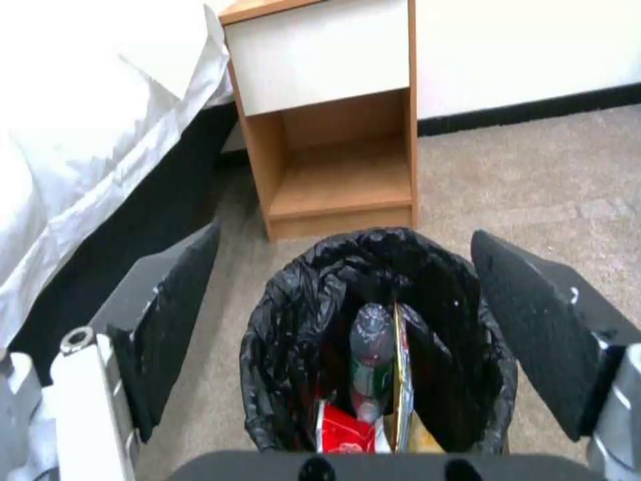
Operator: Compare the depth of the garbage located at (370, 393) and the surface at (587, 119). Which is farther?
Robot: the surface at (587, 119)
